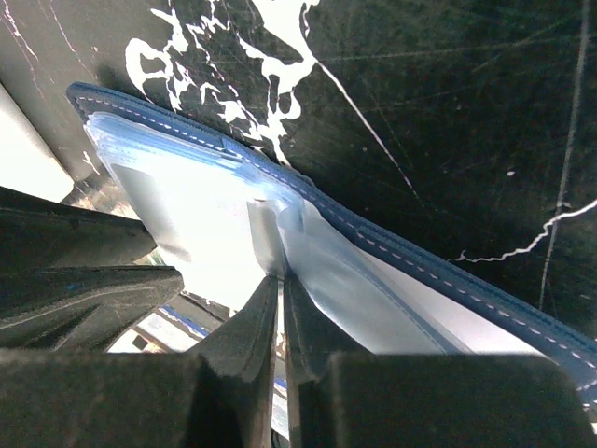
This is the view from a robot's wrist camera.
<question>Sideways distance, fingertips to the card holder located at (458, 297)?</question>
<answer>The off-center distance of the card holder located at (458, 297) from the gripper centerline is 1.6 inches to the right.</answer>
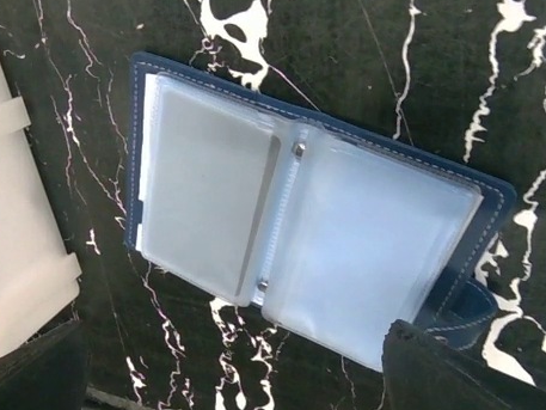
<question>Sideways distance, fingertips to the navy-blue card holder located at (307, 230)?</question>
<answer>The off-center distance of the navy-blue card holder located at (307, 230) from the gripper centerline is 1.2 inches to the right.</answer>
